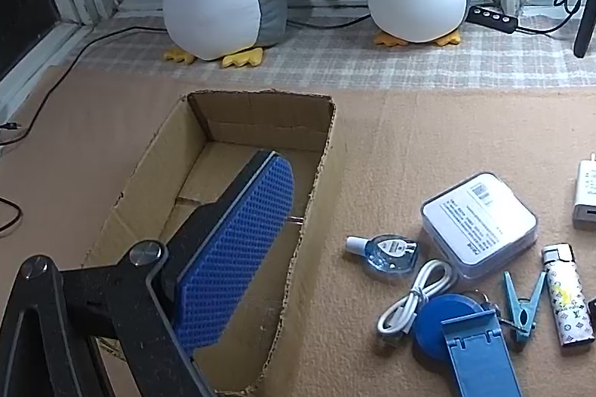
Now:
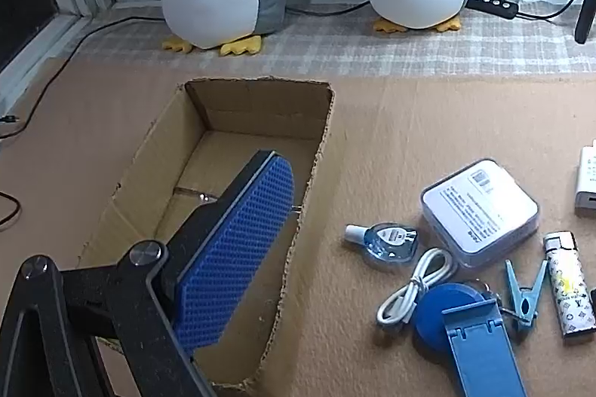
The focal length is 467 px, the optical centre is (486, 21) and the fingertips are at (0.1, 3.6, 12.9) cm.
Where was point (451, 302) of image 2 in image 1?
[451, 312]
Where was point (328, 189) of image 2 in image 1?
[329, 201]
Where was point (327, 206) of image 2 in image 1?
[328, 217]
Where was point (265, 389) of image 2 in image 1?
[266, 396]
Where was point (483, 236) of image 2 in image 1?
[482, 248]
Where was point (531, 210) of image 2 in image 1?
[530, 223]
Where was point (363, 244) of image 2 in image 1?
[364, 255]
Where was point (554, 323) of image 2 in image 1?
[552, 333]
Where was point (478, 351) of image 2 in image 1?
[477, 360]
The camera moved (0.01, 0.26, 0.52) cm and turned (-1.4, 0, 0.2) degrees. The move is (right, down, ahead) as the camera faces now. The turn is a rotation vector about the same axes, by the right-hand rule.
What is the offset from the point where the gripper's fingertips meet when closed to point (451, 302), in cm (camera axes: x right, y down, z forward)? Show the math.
Same point in image 1: (451, 312)
Lens distortion: too large to triangulate
Depth by eye: about 26.1 cm
Right of the camera: about -2.3 cm
Down from the camera: about 18.1 cm
Offset = (right, down, depth) - fingertips = (-2.3, 18.1, 26.1) - (0.1, 3.6, 12.9) = (-2.4, 14.5, 13.2) cm
Between the fingers? no
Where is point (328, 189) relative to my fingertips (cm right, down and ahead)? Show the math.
Same point in image 1: (329, 201)
Lens distortion: too large to triangulate
Depth by eye: about 33.2 cm
Right of the camera: about -12.3 cm
Down from the camera: about 13.1 cm
Offset = (right, down, depth) - fingertips = (-12.3, 13.1, 33.2) - (0.1, 3.6, 12.9) = (-12.4, 9.5, 20.3) cm
Between the fingers? no
